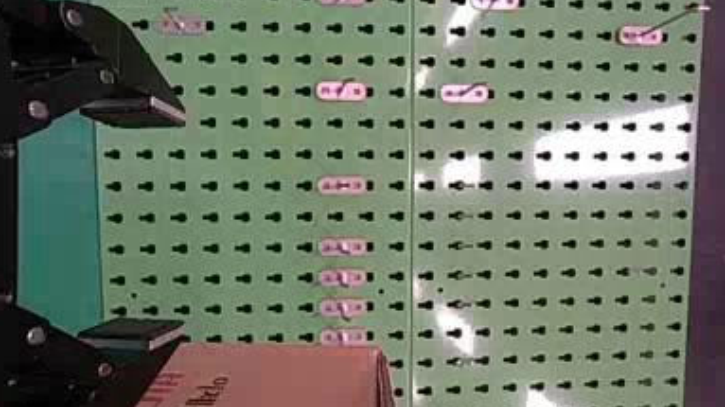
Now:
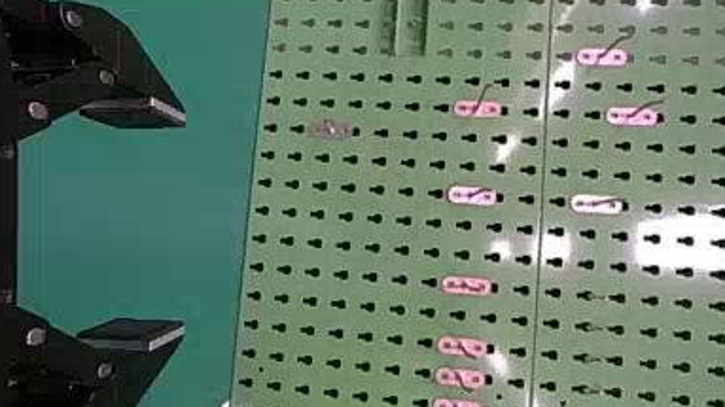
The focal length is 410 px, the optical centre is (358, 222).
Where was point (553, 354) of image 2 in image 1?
[429, 245]
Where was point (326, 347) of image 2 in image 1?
[202, 263]
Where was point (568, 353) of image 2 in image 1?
[443, 242]
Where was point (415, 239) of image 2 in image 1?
[285, 141]
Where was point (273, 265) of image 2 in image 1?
[133, 183]
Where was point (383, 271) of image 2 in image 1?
[254, 178]
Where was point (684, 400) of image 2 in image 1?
[544, 274]
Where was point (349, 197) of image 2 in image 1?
[209, 101]
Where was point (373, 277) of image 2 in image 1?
[245, 185]
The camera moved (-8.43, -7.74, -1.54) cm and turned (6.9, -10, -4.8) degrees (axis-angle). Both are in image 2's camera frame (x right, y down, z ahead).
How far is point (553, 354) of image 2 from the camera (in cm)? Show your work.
Same point in image 1: (429, 245)
Lens distortion: small
Without the rotation = (429, 245) rotated by (-6.9, 10, 4.8) degrees = (503, 307)
Disparity in x = 503 - 553 = -50 px
Pixels from centre = 503 - 358 = 145 px
Depth = (focal length * move right - pixels from centre * move ahead) / disparity = (410 * (-8.43) - 145 * (-1.54)) / (-50) = (-3456.3 - (-223.3)) / (-50) = -3233 / (-50) = 64.7 cm
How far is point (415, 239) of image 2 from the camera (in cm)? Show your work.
Same point in image 1: (285, 141)
Lens distortion: small
Without the rotation = (285, 141) rotated by (-6.9, 10, 4.8) degrees = (363, 190)
Disparity in x = 363 - 415 = -52 px
Pixels from centre = 363 - 358 = 5 px
Depth = (focal length * move right - pixels from centre * move ahead) / disparity = (410 * (-8.43) - 5 * (-1.54)) / (-52) = (-3456.3 - (-7.7)) / (-52) = -3448.6 / (-52) = 66.3 cm
